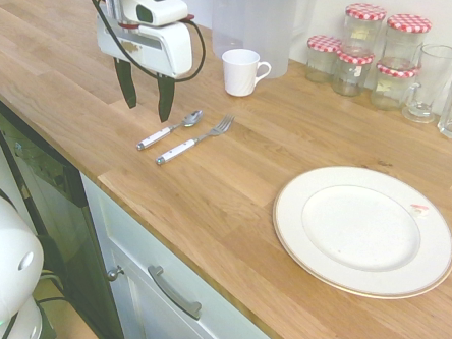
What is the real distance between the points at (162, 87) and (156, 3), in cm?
13.0
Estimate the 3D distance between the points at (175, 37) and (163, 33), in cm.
2.0
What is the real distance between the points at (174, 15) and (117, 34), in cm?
13.3
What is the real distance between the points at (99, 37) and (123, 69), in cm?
6.8
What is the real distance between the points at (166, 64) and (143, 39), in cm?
5.9
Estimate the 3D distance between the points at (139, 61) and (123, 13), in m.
0.083
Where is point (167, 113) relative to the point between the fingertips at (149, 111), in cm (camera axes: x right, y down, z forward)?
3.7, 0.8, -3.2
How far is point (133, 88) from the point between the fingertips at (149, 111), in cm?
5.2
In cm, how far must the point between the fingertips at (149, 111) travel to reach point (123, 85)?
6.6
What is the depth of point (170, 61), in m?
0.595
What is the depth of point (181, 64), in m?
0.604
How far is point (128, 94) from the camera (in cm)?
72.8
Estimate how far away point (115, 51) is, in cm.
68.0
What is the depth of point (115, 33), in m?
0.662
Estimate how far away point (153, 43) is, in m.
0.611
